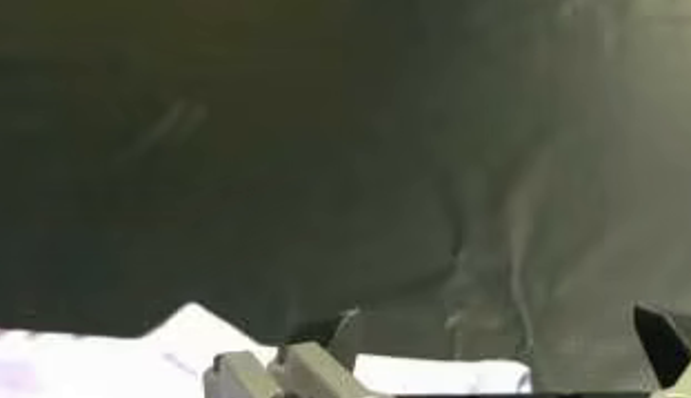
Quick one: depth of pixel column 169, row 141? -> Roughly 429mm
quick q: pixel column 443, row 303 farther from cam than pixel column 296, row 154? Answer yes or no. -> No
Give the depth of pixel column 663, row 70 relative to the camera. -> Roughly 381mm
Give the 3D distance separating pixel column 172, row 290 and pixel column 663, row 70. -> Roughly 277mm
